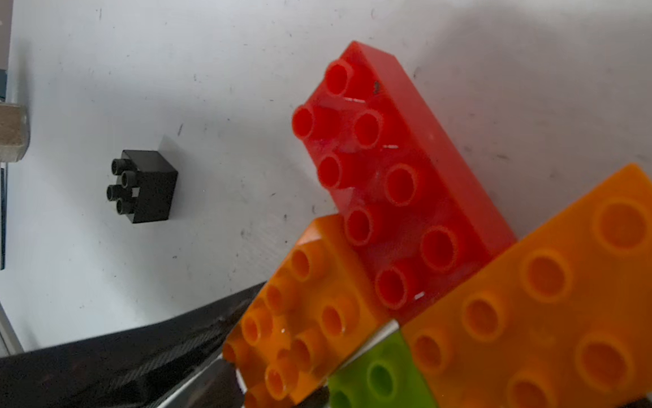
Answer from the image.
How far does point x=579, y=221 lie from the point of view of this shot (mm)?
Depth: 61mm.
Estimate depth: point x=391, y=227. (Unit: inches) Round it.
Point x=391, y=227 sits about 4in away.
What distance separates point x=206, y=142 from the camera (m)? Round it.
Roughly 0.23m.
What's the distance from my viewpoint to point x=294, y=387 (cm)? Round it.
It's roughly 12cm from the lens.
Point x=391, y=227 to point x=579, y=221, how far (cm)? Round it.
approx 5cm
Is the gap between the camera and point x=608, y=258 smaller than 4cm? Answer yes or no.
No.
